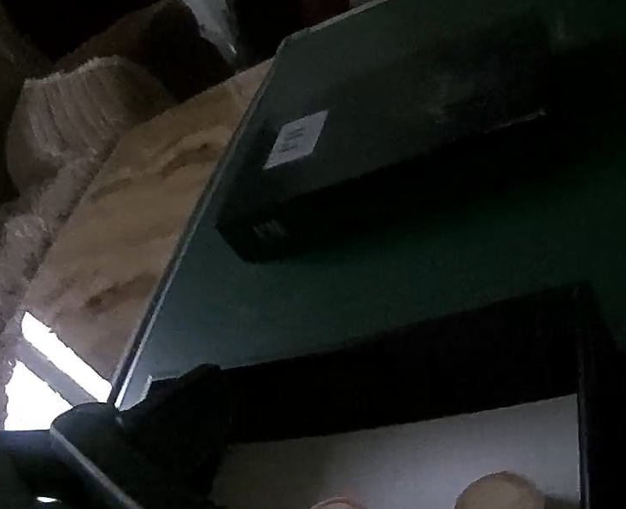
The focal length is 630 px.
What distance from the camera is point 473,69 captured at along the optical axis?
1.455ft

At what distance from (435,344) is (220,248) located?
0.315 meters

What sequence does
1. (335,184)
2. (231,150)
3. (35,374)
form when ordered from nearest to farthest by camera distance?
(335,184) < (35,374) < (231,150)

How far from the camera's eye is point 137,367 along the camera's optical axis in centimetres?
51.0

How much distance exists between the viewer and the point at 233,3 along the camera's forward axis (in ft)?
6.819

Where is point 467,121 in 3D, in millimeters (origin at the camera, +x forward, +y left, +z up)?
(402, -100, 87)

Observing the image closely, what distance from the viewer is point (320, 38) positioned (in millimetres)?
826

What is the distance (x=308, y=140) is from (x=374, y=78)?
0.081 meters

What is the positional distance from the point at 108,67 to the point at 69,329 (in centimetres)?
97.9

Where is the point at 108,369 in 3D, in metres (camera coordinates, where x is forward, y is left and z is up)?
(0.554, 0.188, -0.104)

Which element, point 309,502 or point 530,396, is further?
point 309,502

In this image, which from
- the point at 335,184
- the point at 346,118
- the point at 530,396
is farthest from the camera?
the point at 346,118

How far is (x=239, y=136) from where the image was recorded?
2.385ft

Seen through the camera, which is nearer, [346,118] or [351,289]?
[351,289]

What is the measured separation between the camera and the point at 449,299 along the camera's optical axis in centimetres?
36.9

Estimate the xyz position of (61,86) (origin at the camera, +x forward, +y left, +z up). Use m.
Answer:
(1.534, 0.668, 0.418)

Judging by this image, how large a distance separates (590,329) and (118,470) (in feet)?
0.679

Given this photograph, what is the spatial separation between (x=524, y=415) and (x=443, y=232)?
15.9cm

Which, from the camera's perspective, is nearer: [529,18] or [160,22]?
[529,18]

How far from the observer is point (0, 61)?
1.759 metres

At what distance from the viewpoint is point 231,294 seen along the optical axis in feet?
1.655

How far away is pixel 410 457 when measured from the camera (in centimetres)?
30.4

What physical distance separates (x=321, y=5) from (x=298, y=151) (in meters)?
1.673
